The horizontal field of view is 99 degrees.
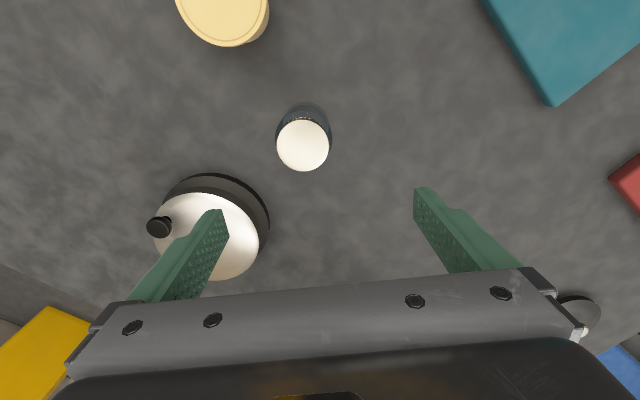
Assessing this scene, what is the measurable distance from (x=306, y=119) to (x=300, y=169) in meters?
0.06

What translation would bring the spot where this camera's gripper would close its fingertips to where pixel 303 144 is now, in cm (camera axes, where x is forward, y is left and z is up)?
(16.9, 1.9, 7.5)

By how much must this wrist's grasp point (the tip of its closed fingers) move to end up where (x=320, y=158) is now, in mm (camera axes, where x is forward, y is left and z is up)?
(177, -1, 59)

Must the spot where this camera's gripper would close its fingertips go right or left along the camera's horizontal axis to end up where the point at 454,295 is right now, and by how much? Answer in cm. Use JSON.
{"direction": "right", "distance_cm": 3.4}

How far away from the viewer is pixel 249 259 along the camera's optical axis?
48.8cm

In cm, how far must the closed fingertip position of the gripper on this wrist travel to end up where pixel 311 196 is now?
35.4

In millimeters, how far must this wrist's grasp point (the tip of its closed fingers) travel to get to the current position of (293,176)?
342

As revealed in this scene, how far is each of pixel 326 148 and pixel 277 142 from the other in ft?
0.20

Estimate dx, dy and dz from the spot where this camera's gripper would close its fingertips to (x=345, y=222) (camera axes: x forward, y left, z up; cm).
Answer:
(37.8, -5.1, -3.6)

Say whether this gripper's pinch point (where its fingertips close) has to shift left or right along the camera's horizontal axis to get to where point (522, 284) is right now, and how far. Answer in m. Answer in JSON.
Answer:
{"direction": "right", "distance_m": 0.051}

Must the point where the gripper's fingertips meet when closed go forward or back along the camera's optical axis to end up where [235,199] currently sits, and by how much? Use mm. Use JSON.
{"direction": "forward", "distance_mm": 296}

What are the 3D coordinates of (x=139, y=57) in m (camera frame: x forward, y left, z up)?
(0.413, 0.270, 0.213)

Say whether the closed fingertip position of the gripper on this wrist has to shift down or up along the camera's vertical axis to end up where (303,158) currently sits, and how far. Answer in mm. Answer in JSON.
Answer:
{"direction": "up", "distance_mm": 59}

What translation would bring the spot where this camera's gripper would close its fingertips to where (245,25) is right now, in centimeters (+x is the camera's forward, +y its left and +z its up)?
(16.0, 8.6, 21.2)

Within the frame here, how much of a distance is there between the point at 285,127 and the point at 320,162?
5.9cm

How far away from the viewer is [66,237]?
54.5 cm

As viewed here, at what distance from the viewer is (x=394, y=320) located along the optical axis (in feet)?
0.21

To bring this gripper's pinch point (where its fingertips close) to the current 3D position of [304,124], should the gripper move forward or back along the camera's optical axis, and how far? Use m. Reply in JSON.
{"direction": "forward", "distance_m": 0.159}

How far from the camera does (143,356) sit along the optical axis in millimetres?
62

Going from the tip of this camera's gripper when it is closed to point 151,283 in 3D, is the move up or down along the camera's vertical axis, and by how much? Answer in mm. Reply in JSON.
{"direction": "down", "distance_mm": 24}
